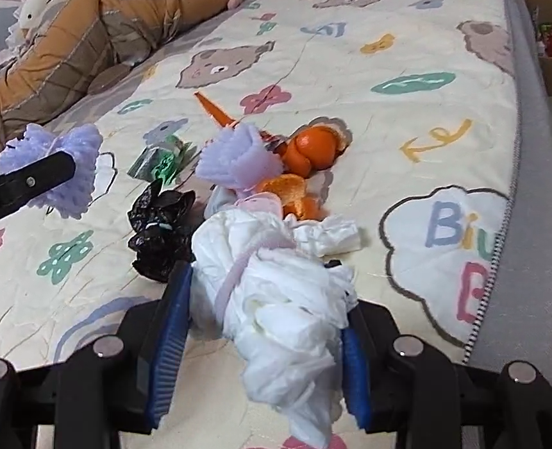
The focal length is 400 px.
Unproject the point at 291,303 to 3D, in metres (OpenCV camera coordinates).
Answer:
(0.004, 0.021, 0.102)

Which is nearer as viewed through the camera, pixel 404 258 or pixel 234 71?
pixel 404 258

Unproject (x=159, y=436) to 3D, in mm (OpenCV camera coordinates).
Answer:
(-76, 148, 234)

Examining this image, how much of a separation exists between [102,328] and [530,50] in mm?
671

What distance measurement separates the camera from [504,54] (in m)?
0.44

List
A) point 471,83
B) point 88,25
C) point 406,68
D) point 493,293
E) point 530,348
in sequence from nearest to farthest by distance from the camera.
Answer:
1. point 530,348
2. point 493,293
3. point 471,83
4. point 406,68
5. point 88,25

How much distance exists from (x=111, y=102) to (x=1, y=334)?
787mm

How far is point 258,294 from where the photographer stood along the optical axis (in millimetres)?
106

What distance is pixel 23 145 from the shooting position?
22.3cm

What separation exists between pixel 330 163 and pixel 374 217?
3.96 inches

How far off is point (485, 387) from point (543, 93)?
0.47 metres

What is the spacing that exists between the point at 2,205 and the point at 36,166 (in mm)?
46

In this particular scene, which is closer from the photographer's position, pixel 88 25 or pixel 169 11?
pixel 88 25

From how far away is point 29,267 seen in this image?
0.46 m

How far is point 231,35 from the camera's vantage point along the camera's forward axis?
3.141 feet

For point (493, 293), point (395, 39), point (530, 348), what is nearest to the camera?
point (530, 348)

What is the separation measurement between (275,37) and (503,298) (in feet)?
2.38

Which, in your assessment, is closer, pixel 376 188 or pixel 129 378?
pixel 129 378

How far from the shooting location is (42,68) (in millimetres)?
1089

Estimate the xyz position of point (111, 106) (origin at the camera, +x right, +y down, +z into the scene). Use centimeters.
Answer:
(-44.3, -31.0, 96.0)

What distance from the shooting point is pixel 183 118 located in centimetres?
64.4

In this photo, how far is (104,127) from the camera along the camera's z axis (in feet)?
2.58

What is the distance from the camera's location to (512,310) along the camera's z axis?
0.24 metres
